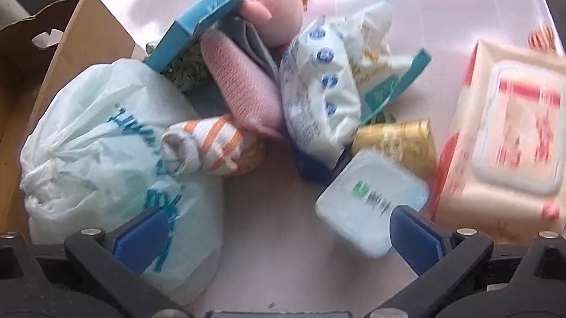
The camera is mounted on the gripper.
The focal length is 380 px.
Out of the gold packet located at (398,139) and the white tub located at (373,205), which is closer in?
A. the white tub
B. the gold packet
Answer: A
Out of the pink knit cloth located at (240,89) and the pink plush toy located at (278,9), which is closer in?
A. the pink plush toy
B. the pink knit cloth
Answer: B
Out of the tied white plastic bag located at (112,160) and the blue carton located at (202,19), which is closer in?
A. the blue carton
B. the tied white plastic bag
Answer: B
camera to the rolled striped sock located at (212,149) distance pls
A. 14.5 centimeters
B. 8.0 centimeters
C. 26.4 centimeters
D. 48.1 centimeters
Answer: C
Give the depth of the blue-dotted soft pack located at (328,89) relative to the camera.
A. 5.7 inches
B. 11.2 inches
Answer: B
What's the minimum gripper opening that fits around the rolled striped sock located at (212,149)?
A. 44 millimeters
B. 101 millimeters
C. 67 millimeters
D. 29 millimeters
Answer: A
